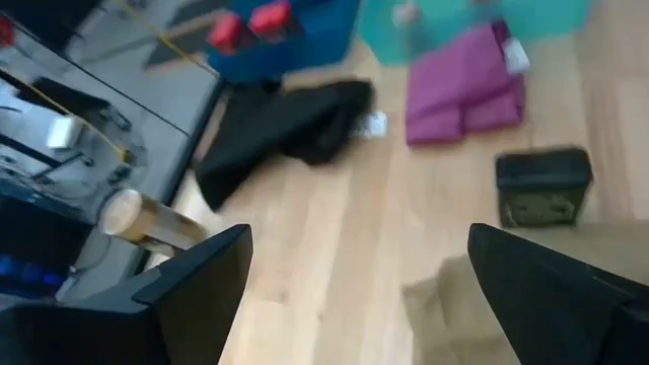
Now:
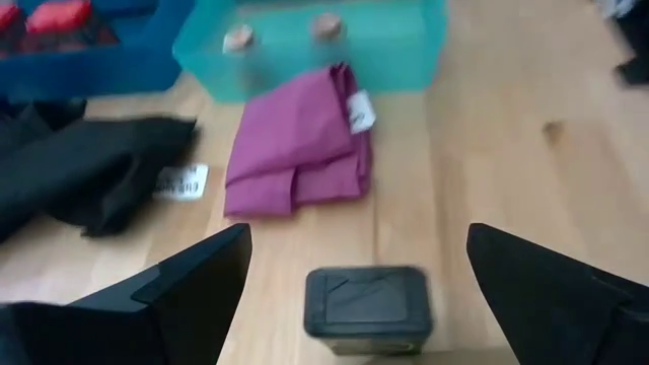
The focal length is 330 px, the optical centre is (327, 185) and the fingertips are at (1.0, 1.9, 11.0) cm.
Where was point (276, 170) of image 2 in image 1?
[446, 108]
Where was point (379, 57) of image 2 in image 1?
[529, 11]
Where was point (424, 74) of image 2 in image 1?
[575, 17]
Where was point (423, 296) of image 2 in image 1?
[583, 163]
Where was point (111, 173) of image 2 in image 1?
[324, 120]
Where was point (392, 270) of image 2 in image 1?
[561, 151]
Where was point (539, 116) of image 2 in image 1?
out of view
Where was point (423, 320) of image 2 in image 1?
[583, 176]
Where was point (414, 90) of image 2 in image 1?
[563, 34]
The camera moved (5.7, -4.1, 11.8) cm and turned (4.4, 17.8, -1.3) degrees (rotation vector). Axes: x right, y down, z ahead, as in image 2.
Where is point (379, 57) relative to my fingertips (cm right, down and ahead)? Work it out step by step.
In image 1: (529, 11)
Lens distortion: small, but the parallax is too slight for a reliable depth
Depth ≈ 28.8 cm
Right of the camera = (x − centre x) × depth ÷ focal length = (379 − 327) × 28.8 ÷ 330 = 4.5 cm
Down from the camera = (y − centre y) × depth ÷ focal length = (57 − 185) × 28.8 ÷ 330 = -11.2 cm
From the fingertips = (right, down, depth) − fingertips = (4.5, -11.2, 28.8) − (1.0, 1.9, 11.0) = (3.5, -13.1, 17.8) cm
Between the fingers? no
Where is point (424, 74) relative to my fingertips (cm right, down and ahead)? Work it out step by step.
In image 1: (575, 17)
Lens distortion: small, but the parallax is too slight for a reliable depth
Depth ≈ 30.3 cm
Right of the camera = (x − centre x) × depth ÷ focal length = (424 − 327) × 30.3 ÷ 330 = 8.9 cm
Down from the camera = (y − centre y) × depth ÷ focal length = (74 − 185) × 30.3 ÷ 330 = -10.2 cm
From the fingertips = (right, down, depth) − fingertips = (8.9, -10.2, 30.3) − (1.0, 1.9, 11.0) = (7.9, -12.1, 19.3) cm
Between the fingers? no
